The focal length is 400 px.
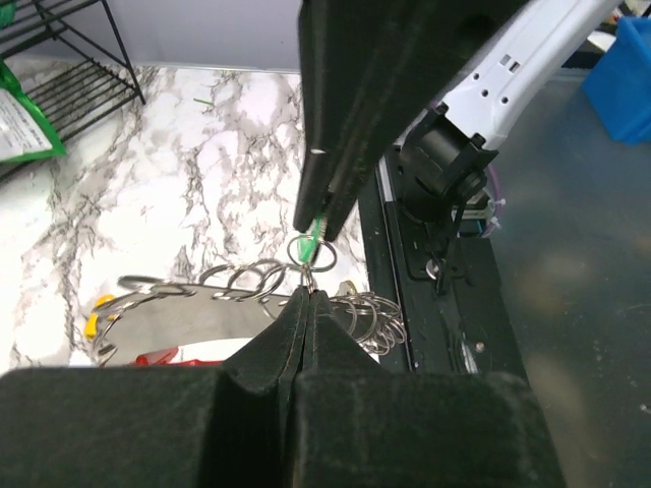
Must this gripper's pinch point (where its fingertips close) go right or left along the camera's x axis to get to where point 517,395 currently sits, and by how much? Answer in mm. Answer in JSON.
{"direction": "right", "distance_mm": 22}

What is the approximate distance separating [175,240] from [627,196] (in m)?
0.622

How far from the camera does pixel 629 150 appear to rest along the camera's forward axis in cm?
61.7

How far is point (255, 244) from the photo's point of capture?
0.460 meters

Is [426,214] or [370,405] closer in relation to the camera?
[370,405]

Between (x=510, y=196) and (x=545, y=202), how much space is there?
0.052 metres

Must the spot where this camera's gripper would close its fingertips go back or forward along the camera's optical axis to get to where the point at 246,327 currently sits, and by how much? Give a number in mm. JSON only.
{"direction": "forward", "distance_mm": 257}

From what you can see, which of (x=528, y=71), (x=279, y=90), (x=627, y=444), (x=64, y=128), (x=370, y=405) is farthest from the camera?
(x=279, y=90)

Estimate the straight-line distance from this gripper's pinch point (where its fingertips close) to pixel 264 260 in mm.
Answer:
301

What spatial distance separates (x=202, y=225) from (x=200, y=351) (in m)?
0.146

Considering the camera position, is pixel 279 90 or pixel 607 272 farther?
pixel 279 90

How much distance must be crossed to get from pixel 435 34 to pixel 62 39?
653 millimetres

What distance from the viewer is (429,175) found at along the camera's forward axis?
40.1 cm

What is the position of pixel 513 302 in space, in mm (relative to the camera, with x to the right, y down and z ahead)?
(218, 63, 467)

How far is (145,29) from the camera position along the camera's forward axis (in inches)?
23.00

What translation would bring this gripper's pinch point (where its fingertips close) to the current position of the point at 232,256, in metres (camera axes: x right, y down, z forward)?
(-0.102, -0.010, 0.300)

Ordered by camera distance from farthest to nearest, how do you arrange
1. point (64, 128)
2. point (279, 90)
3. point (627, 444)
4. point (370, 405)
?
point (279, 90), point (64, 128), point (627, 444), point (370, 405)

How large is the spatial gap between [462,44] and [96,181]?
0.494 m

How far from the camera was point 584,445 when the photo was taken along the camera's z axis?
1.317 feet

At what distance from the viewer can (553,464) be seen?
1.17 inches

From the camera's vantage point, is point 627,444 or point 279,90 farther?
point 279,90

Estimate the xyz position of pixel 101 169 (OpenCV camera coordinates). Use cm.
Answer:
(-27.6, -9.7, 48.0)

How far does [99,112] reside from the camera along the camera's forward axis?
1.699ft

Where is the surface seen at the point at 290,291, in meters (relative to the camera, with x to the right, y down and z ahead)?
(-0.042, 0.047, 0.440)

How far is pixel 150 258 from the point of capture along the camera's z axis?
0.435 metres

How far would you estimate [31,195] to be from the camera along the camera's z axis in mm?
451

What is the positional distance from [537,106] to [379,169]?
0.313 meters
